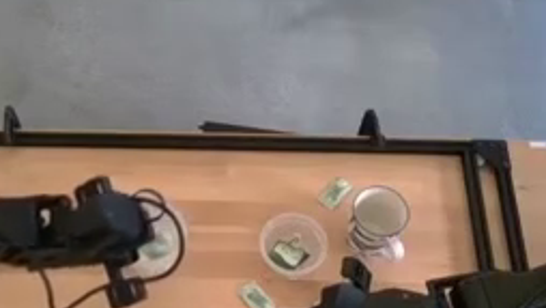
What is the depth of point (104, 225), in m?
0.796
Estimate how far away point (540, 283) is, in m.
0.731
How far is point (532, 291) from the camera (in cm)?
73.3
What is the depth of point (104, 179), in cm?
93.8
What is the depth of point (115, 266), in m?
0.934
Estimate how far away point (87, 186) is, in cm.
94.4
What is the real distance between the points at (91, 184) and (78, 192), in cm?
2.5
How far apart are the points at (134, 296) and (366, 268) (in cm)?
30.8
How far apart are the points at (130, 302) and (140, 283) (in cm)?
3.0
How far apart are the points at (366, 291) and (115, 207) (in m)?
0.342
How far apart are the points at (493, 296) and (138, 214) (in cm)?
43.6
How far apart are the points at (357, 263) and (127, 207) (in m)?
0.301
